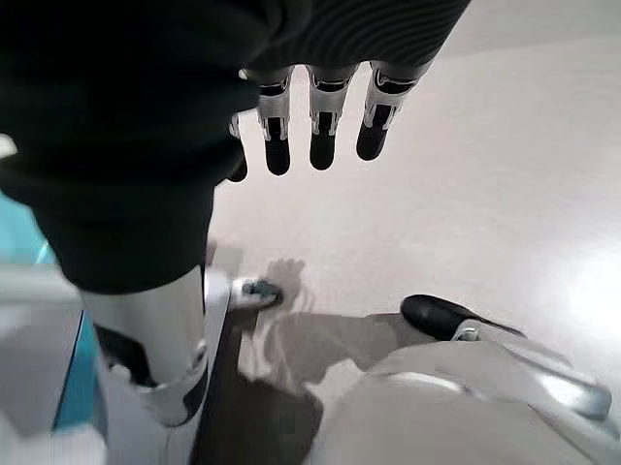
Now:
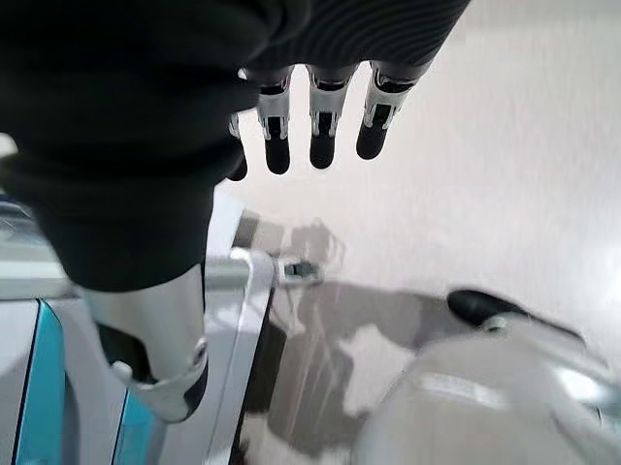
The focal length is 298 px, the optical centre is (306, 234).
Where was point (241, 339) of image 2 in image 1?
hidden
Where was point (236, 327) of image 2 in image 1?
hidden
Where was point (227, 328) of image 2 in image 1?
hidden
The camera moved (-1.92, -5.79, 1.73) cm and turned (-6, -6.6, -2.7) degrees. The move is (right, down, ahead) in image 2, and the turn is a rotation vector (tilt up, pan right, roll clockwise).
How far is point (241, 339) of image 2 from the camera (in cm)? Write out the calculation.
Match in image 1: hidden, so can't triangulate
Depth by eye ≈ 62.8 cm
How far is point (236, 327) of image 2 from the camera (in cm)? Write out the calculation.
Match in image 1: hidden, so can't triangulate
Depth by eye ≈ 61.0 cm
